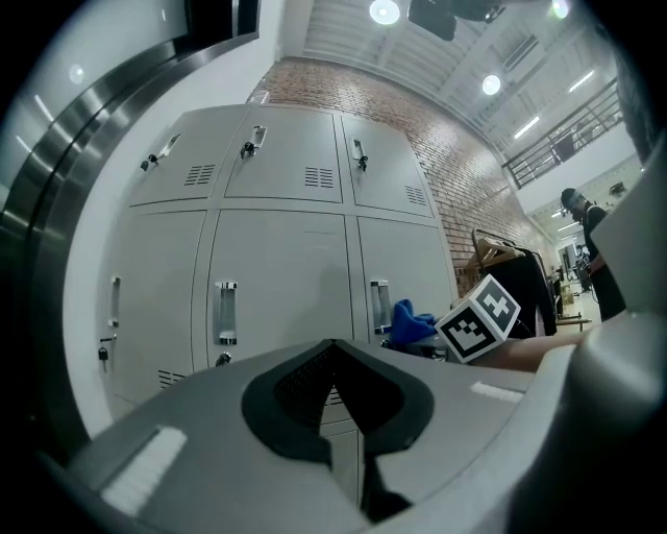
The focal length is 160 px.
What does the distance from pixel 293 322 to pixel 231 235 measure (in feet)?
0.628

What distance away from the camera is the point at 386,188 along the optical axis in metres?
0.398

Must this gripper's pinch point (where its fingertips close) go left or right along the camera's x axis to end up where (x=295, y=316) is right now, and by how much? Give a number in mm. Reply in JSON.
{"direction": "left", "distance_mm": 72}

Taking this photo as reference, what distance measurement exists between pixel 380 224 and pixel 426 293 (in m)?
0.196

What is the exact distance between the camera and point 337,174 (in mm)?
362

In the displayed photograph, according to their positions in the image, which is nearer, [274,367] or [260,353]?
[274,367]

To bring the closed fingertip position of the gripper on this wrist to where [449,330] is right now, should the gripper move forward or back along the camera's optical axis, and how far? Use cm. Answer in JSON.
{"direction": "forward", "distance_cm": 5.2}

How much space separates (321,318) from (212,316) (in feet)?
0.603

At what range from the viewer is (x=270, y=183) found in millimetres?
305

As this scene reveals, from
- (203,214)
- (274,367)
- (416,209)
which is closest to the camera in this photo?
(274,367)

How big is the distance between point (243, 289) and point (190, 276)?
0.103m

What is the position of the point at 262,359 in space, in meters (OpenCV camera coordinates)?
(-0.039, 0.050, 0.073)

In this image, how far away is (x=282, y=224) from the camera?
11.30 inches

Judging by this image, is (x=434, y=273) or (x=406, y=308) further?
(x=434, y=273)

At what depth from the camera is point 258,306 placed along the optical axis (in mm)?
239

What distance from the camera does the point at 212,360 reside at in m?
0.194

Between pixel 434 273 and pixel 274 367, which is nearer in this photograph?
pixel 274 367

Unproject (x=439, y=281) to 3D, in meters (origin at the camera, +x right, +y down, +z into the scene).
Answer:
(0.272, 0.039, 0.361)

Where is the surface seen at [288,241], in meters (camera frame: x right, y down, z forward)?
(-0.084, -0.045, 0.281)

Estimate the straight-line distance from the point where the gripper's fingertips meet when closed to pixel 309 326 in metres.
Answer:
0.157

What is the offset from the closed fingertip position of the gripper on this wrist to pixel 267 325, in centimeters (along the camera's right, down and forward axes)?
(-11.5, 4.4, 12.4)

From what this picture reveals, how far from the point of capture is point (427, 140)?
1.774m

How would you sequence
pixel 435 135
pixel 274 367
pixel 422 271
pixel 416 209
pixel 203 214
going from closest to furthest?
pixel 274 367 < pixel 203 214 < pixel 422 271 < pixel 416 209 < pixel 435 135

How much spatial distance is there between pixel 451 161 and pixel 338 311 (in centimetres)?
280.2

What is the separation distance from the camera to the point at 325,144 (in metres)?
0.388

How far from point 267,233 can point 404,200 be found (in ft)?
1.218

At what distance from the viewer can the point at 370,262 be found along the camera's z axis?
31.6 cm
